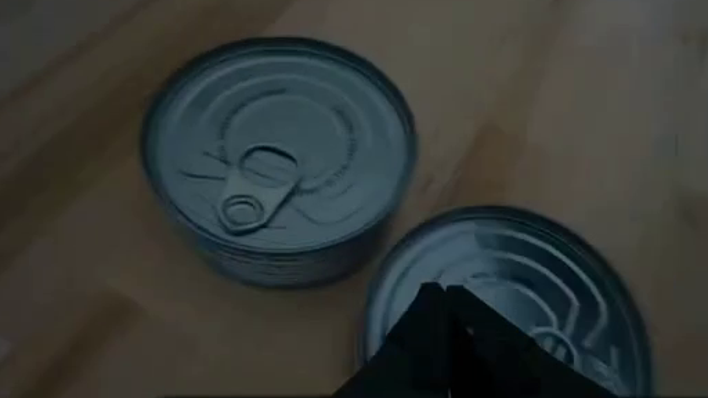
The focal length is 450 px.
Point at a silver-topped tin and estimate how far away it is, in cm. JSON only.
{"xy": [280, 138], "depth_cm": 14.5}
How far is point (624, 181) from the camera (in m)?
0.200
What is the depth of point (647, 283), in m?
0.177
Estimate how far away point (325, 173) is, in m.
0.141
